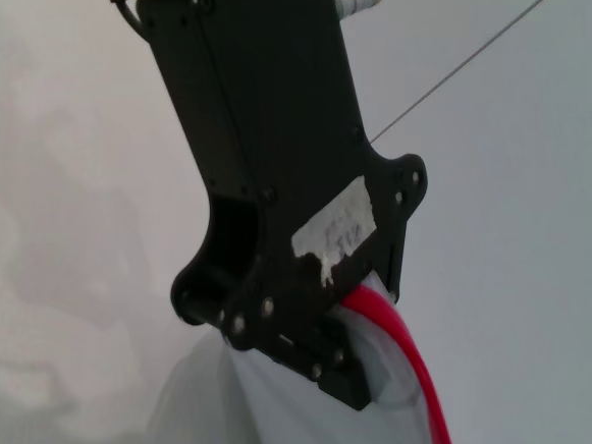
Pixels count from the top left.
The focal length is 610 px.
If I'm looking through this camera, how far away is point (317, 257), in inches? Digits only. 6.1
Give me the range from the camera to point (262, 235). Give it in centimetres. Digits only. 14.3
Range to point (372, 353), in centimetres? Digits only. 17.6
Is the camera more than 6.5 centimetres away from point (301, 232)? yes
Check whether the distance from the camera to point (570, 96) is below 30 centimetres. no
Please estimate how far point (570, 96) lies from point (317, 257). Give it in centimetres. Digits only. 34.1
